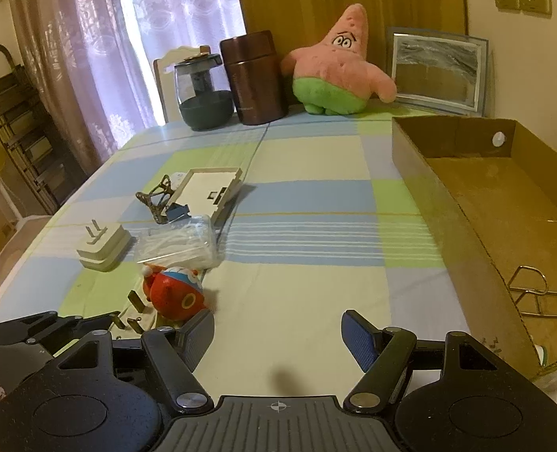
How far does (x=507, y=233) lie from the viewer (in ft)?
0.786

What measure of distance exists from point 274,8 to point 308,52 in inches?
5.59

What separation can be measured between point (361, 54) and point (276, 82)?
17.9 cm

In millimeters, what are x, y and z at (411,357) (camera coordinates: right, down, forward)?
(40, 39, 77)

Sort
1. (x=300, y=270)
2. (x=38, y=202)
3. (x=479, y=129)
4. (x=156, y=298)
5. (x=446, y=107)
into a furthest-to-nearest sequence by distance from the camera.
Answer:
1. (x=38, y=202)
2. (x=446, y=107)
3. (x=479, y=129)
4. (x=300, y=270)
5. (x=156, y=298)

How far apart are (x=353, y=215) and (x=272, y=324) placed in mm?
148

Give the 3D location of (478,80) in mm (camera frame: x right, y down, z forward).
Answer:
(378, -283, 417)

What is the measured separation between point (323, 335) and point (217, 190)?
0.231m

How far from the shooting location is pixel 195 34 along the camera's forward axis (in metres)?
1.240

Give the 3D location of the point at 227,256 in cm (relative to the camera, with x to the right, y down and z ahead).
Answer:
(-5.0, 3.0, 29.0)

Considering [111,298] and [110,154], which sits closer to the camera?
[111,298]

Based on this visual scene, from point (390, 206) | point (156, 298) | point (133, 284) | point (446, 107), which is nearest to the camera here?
point (156, 298)

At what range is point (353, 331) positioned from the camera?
11.5 cm

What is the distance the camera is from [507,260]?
0.215m

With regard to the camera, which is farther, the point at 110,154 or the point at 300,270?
the point at 110,154

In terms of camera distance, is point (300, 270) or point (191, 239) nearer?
point (300, 270)

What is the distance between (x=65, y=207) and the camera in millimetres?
467

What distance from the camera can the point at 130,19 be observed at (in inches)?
45.99

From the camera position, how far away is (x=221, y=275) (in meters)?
0.271

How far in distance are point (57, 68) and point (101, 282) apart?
6.551ft

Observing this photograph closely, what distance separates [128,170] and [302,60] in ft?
1.314

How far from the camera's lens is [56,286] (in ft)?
0.968

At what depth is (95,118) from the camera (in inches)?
62.12
